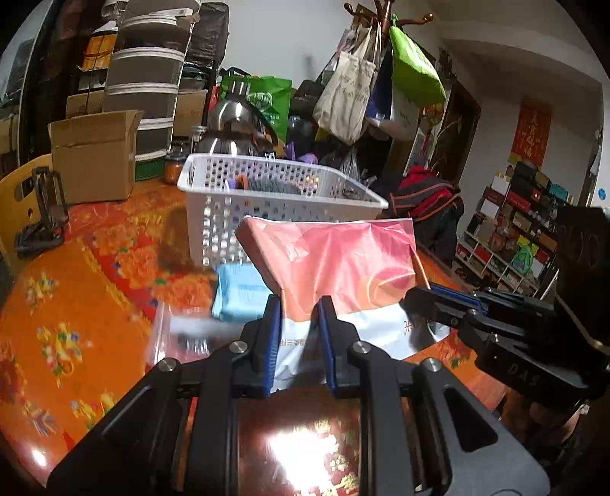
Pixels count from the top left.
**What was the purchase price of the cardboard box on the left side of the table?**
The purchase price of the cardboard box cannot be determined from the photo.

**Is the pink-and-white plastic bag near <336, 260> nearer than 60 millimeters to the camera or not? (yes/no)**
no

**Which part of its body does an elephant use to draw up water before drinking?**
An elephant uses its trunk to draw up water before squirting it into its mouth.

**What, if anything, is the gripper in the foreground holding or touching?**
The gripper appears to be at a plastic packaging bag, although the photo does not make clear whether it has a firm hold on it.

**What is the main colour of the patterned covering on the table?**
The patterned covering on the table is mainly orange.

